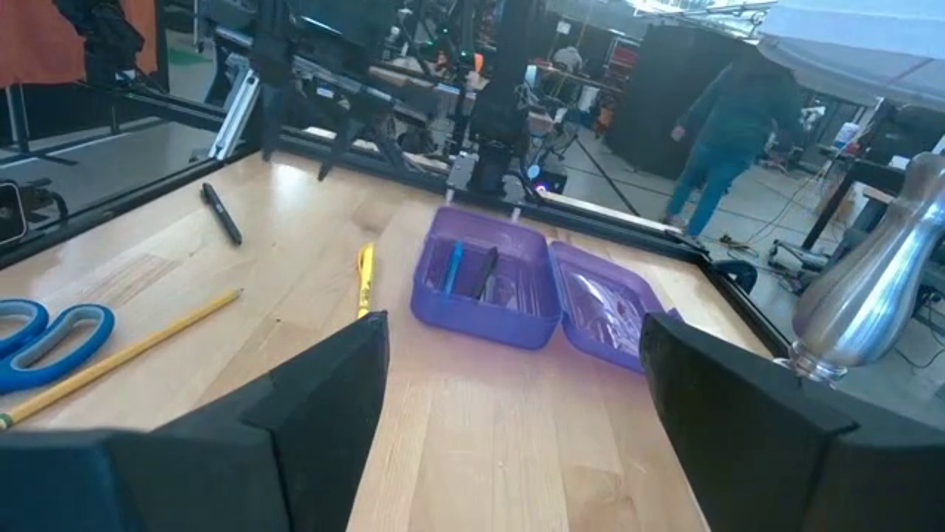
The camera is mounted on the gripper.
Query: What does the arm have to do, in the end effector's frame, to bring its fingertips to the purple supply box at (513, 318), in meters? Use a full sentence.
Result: Using the gripper's own axes, the move from the fingertips to the purple supply box at (513, 318) is 0.023 m right, 0.131 m down and 0.272 m forward.
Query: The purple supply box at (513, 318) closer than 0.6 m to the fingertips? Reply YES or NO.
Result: YES
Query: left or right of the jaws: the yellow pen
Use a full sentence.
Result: To bring the tool in line with the yellow pen, nudge it left.
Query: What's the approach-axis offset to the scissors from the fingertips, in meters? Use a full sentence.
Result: Ignoring sideways offset, the scissors are ahead of the fingertips along the gripper's axis by 0.154 m.
